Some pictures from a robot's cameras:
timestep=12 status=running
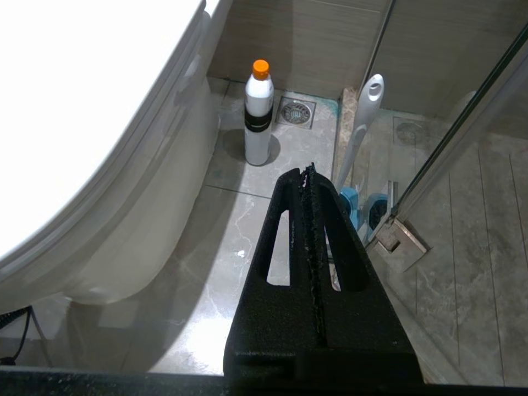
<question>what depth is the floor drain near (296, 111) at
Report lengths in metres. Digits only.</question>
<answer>0.954</answer>
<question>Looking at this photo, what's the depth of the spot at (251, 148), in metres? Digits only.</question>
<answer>0.824</answer>
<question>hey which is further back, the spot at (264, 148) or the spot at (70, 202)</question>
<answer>spot at (264, 148)</answer>
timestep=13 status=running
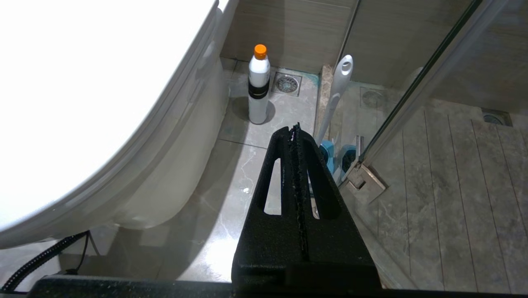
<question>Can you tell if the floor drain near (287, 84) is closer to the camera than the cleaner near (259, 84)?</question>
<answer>No.</answer>
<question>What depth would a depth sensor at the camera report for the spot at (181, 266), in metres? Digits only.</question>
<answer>0.663</answer>
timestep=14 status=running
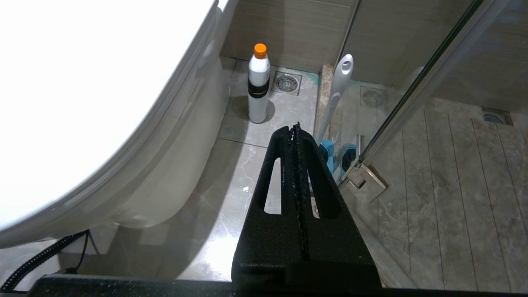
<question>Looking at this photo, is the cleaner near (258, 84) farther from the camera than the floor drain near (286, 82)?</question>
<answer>No.</answer>
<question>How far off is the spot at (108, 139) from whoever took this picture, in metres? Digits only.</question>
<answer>0.352</answer>
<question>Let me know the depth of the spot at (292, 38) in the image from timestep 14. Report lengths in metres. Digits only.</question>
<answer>0.865</answer>
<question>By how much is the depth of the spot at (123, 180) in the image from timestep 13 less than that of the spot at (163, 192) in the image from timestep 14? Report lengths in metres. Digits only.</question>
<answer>0.284</answer>
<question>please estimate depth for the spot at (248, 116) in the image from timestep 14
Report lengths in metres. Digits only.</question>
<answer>0.880</answer>
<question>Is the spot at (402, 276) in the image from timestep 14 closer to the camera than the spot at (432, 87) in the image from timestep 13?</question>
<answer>No.</answer>
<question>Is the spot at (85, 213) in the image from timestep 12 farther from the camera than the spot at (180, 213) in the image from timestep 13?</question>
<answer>No.</answer>
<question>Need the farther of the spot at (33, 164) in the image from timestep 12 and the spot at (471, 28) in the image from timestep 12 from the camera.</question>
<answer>spot at (471, 28) in the image from timestep 12</answer>
